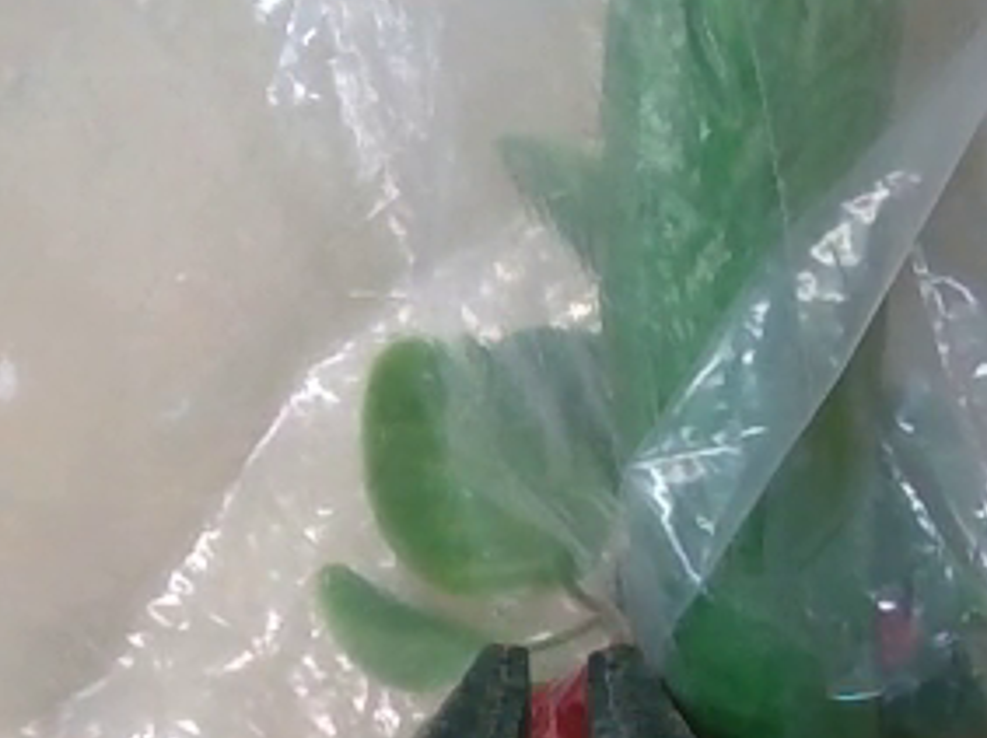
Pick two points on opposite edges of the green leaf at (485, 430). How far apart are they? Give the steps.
Real span ≈ 3.2 cm
Endpoints: (478, 341), (499, 592)
Span in the image = √((499 − 478)² + (592 − 341)²) = 252 px
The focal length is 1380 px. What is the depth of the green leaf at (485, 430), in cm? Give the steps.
Depth = focal length × real span / span in the image = 1380 × 3.2 / 252 = 17.5 cm
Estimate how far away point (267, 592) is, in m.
0.210
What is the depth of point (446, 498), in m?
0.172
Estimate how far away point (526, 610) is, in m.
0.168
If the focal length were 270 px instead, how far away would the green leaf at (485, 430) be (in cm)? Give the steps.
Depth = focal length × real span / span in the image = 270 × 3.2 / 252 = 3.4 cm
